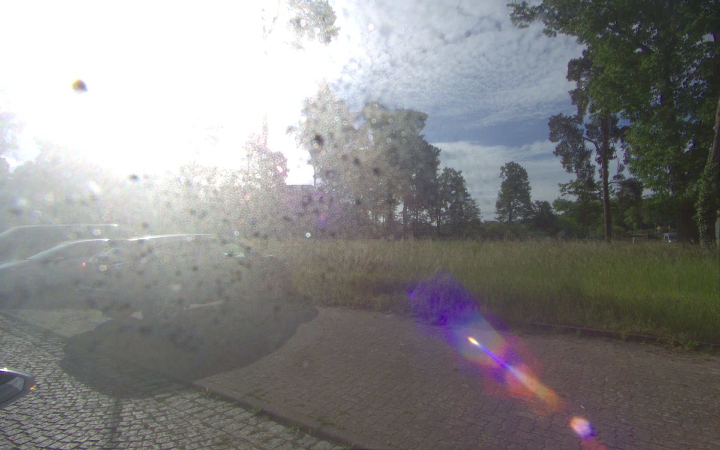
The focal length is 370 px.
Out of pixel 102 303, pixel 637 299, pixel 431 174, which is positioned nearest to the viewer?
pixel 102 303

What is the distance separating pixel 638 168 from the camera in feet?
83.9

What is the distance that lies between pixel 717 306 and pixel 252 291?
8.02 metres

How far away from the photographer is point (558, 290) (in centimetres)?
661

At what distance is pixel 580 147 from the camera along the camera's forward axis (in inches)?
1641

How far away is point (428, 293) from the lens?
7621 mm

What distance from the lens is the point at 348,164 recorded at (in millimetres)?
53744

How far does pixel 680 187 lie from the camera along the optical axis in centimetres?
2255

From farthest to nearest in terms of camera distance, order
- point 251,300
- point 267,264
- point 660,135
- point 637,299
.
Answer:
point 660,135 → point 251,300 → point 267,264 → point 637,299

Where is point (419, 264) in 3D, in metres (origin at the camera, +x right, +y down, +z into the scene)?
(1.47, 0.79, 9.15)

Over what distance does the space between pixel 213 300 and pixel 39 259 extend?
6.56 metres

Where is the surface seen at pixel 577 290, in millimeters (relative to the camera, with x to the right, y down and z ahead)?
(3919, 1013, 6658)

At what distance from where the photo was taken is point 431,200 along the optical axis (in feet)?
166

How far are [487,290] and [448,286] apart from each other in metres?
0.89

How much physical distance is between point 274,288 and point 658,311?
23.9ft

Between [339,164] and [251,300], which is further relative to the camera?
[339,164]

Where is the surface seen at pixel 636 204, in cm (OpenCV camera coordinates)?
(2673, -254, 3565)

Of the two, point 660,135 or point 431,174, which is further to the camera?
point 431,174

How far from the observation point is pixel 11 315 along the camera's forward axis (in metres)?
7.57

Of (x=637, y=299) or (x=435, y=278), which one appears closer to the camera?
(x=637, y=299)

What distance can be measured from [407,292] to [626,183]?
3691 cm

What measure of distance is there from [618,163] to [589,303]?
3933 centimetres

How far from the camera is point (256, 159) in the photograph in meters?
76.0
